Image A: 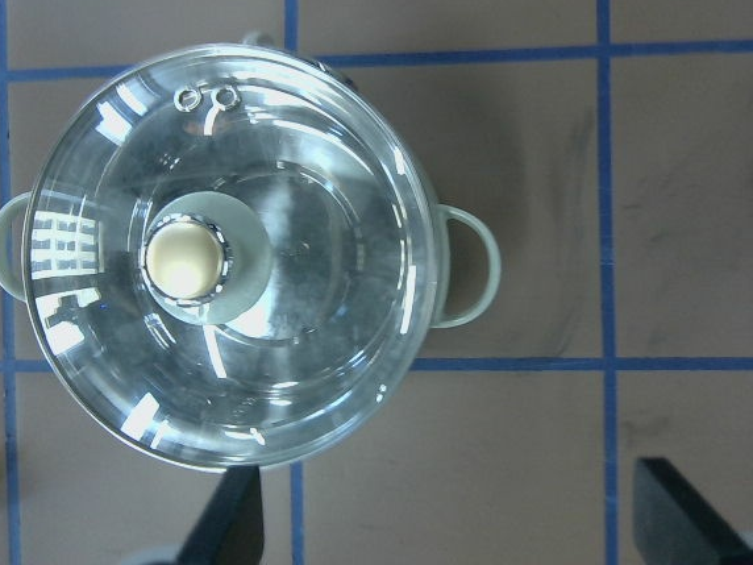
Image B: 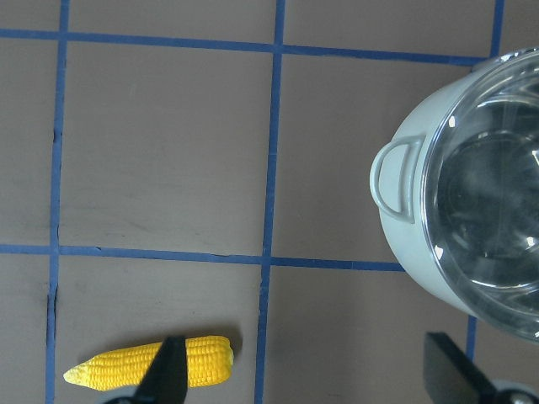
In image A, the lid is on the left.
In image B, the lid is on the right.
